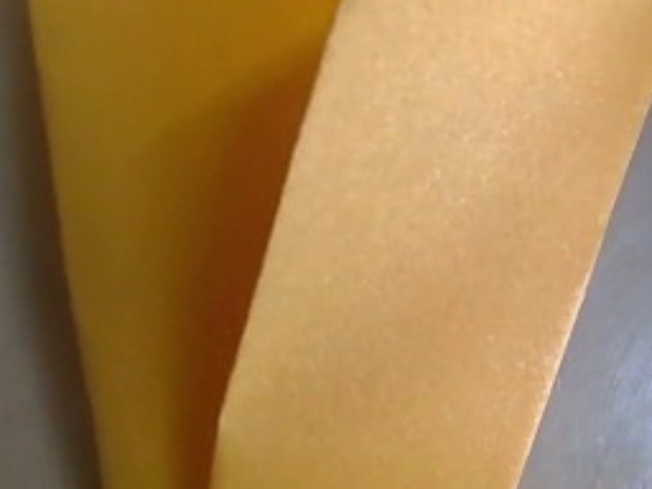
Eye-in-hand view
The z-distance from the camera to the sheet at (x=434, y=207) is 7.9 cm.
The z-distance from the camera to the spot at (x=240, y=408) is 7.2 cm.
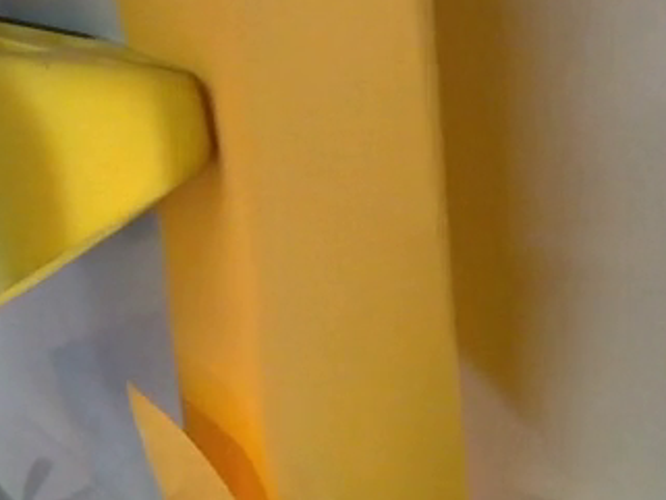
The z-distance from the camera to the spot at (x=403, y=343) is 8.9 cm.
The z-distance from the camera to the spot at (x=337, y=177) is 8.7 cm.
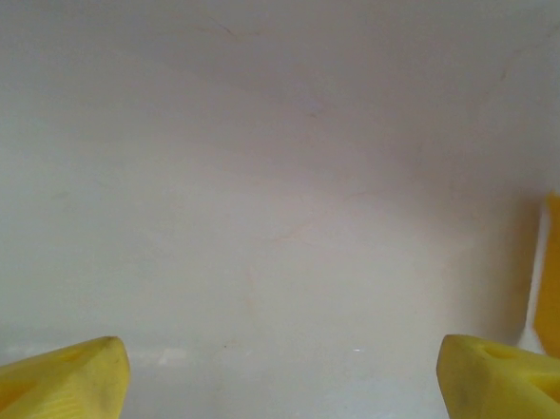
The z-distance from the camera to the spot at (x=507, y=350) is 7.9 cm.
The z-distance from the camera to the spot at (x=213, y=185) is 15.7 cm.
